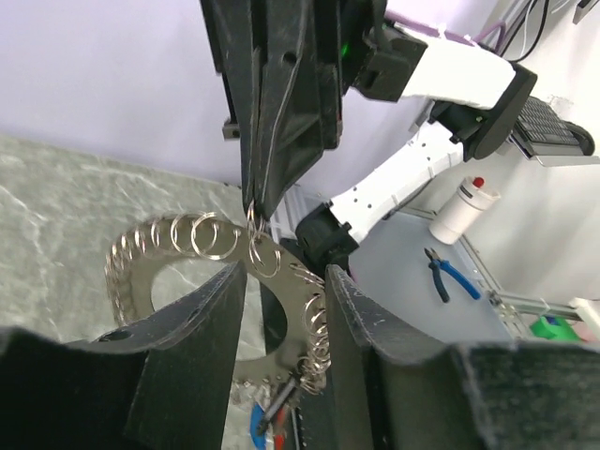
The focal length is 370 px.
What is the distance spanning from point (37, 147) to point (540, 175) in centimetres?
124.8

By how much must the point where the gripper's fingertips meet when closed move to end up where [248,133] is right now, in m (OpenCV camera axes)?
(-0.018, -0.063, 0.029)

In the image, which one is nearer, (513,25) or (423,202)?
(513,25)

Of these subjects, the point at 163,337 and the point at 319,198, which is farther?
the point at 319,198

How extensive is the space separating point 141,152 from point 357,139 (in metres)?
0.447

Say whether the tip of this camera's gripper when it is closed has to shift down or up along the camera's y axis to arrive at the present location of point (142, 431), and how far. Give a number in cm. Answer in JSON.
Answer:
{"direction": "down", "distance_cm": 1.6}

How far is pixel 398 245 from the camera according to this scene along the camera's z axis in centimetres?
82.7

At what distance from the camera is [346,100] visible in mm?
731

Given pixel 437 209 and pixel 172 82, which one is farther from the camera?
pixel 437 209

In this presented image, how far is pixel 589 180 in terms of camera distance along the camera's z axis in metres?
1.121

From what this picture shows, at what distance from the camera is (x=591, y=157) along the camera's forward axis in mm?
781

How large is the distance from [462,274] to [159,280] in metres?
0.659

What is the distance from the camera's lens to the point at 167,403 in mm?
64

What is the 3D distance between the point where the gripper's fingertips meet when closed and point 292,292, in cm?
5.5

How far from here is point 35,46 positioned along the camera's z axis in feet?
1.890

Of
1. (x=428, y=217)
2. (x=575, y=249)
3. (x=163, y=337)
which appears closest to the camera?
(x=163, y=337)

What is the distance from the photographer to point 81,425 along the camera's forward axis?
0.146 ft

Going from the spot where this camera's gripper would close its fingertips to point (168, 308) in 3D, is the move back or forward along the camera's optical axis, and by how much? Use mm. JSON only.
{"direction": "back", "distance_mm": 55}

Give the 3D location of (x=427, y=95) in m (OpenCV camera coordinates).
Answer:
(0.132, -0.136, 0.375)

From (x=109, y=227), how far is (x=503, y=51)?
745 millimetres

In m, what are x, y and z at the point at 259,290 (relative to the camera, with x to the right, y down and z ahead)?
(-0.062, 0.099, 0.581)

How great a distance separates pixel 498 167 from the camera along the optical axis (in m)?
1.026

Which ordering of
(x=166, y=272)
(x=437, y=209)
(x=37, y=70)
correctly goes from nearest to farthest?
(x=166, y=272) < (x=37, y=70) < (x=437, y=209)

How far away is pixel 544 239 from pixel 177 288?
128.5cm

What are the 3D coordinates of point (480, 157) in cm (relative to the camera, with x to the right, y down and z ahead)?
(25.0, -9.6, 50.3)

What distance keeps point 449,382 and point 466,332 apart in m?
0.752

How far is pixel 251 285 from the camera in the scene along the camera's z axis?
1.905 feet
